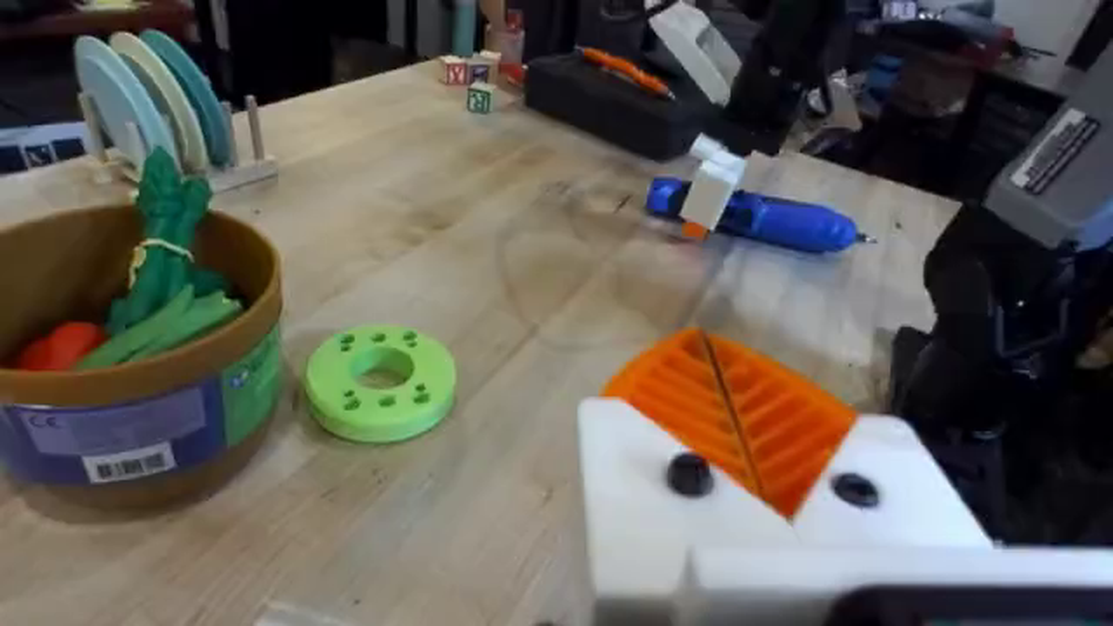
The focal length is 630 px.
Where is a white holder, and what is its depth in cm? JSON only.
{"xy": [240, 173], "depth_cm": 56.6}
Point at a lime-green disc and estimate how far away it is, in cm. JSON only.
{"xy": [379, 374], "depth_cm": 39.8}
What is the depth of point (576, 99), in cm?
80.6
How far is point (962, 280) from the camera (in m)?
0.369
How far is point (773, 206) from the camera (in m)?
0.617
